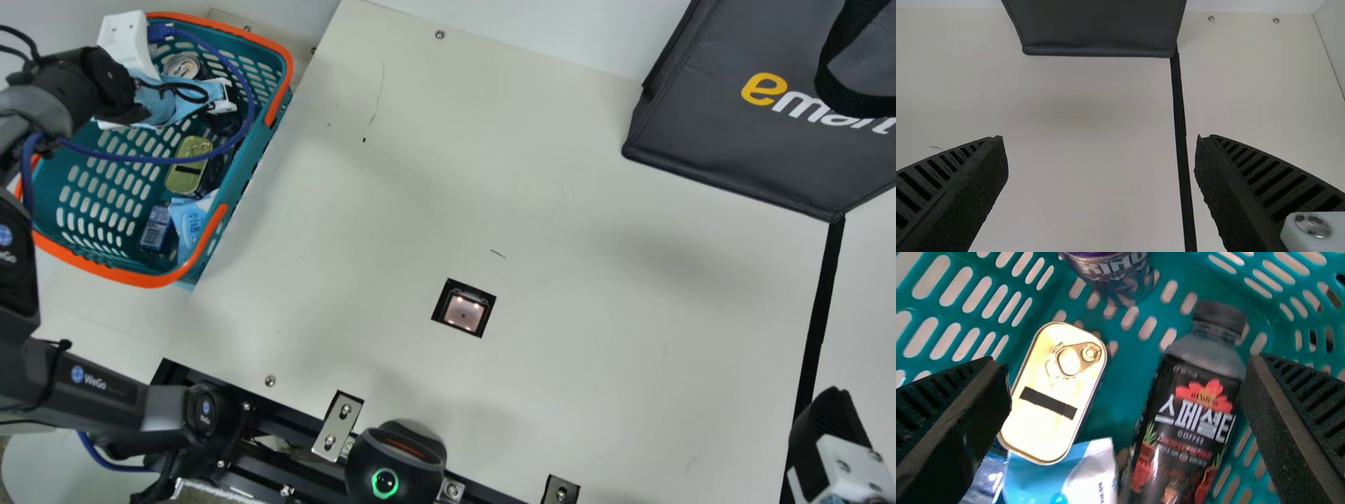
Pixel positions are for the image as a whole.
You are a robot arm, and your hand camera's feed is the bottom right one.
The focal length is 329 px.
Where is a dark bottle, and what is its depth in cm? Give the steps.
Position in the image: (1182, 434)
Edge pixels: (1145, 402), (1232, 433)
Size in pixels = √((1232 − 1145)² + (433 − 402)²) = 92 px
Physical size ≈ 6.2 cm
Distance = focal length × physical size ÷ size in pixels = 329 × 6.2 ÷ 92 = 22.2 cm
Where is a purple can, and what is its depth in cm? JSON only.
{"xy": [1111, 266], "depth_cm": 15.5}
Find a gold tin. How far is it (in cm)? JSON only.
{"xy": [1053, 392], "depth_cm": 23.8}
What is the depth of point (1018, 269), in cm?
22.3
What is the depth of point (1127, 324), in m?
0.286
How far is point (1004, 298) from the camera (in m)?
0.224
